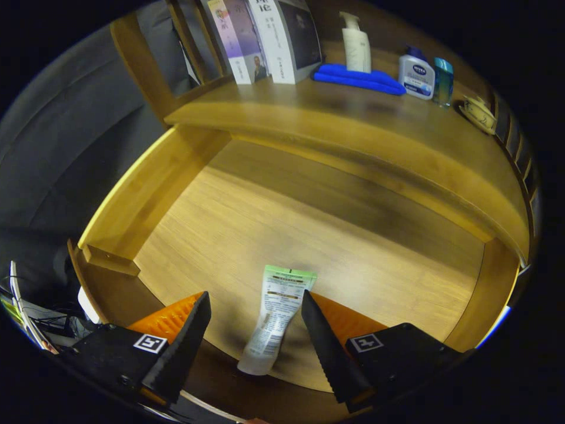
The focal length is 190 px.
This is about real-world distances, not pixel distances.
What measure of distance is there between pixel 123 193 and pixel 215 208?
0.442 ft

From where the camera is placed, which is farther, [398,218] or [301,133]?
[398,218]

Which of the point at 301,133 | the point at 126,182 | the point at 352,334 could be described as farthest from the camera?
the point at 126,182

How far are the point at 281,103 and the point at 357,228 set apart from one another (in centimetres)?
19.5

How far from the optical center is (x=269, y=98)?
20.2cm

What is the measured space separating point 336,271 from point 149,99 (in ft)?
1.146

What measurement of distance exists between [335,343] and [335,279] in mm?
133

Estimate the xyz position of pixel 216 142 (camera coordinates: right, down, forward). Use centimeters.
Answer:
(-11.0, -13.9, 29.8)

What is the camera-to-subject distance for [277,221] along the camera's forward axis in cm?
24.5

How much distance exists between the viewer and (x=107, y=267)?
0.169 meters

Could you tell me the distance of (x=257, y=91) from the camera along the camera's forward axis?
0.221 metres

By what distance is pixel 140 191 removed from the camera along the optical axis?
0.687ft

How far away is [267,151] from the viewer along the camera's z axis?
0.311m

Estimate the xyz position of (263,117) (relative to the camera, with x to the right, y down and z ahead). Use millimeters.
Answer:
(-16, -112, 175)

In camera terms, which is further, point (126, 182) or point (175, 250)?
point (175, 250)

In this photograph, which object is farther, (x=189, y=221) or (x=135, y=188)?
(x=189, y=221)

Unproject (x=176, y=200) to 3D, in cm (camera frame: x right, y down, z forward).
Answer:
(-16.9, -2.3, 27.7)

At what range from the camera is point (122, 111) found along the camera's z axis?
41.5 centimetres

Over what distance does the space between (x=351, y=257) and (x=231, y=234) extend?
0.154 m

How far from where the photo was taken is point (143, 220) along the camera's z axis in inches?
9.13

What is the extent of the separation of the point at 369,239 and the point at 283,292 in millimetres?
127

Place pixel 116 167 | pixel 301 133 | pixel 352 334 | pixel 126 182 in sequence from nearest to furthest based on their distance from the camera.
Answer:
pixel 352 334
pixel 301 133
pixel 126 182
pixel 116 167

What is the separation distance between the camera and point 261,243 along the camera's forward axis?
231 millimetres
